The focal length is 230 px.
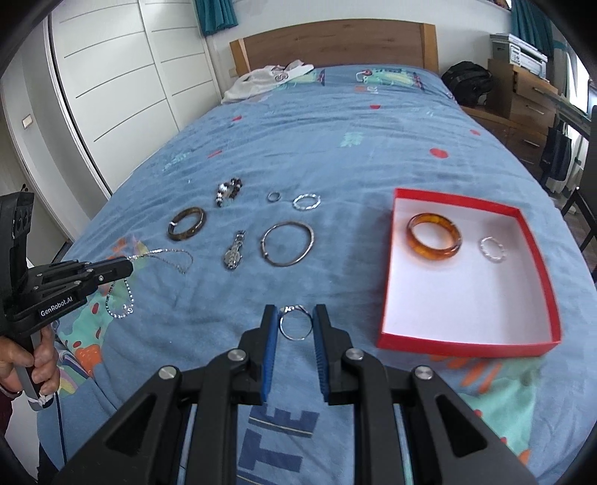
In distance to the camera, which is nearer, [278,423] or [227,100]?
[278,423]

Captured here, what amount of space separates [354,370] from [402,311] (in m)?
0.157

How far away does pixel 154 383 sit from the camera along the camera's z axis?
57 mm

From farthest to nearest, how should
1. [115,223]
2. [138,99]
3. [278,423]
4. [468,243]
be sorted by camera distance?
[138,99]
[115,223]
[468,243]
[278,423]

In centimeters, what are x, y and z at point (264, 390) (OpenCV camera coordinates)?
(-1.1, 4.9, 6.9)

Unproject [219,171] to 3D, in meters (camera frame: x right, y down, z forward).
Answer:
(-0.169, -0.176, 0.470)

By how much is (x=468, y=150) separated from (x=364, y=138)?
0.882 ft

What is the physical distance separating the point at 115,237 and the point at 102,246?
54mm

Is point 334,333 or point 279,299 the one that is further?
point 279,299

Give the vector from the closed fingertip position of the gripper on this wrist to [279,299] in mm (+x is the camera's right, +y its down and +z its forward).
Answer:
(-18, 15, 110)

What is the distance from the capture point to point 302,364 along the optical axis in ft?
0.627

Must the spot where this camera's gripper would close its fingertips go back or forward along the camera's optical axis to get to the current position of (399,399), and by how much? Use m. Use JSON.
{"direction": "back", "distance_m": 0.065}

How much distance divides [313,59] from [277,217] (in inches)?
64.82

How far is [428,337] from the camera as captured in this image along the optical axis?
0.591ft

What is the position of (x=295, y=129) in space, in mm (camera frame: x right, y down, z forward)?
(0, -333, 567)

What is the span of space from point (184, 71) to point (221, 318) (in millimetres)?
1879

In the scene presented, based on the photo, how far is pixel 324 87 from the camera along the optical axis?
3.210ft

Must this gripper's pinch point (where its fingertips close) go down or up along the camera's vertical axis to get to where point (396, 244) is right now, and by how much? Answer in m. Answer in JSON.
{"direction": "up", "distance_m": 0.045}

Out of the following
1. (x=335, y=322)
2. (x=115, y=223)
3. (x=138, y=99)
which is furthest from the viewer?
(x=138, y=99)

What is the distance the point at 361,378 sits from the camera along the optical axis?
0.068 m

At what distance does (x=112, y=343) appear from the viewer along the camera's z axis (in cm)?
23.7

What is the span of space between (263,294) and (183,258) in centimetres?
15.6

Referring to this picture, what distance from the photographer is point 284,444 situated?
0.473 feet

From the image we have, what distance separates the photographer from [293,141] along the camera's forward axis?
0.505 meters

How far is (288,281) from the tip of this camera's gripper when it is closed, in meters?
0.123

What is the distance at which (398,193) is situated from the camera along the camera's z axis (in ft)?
0.920
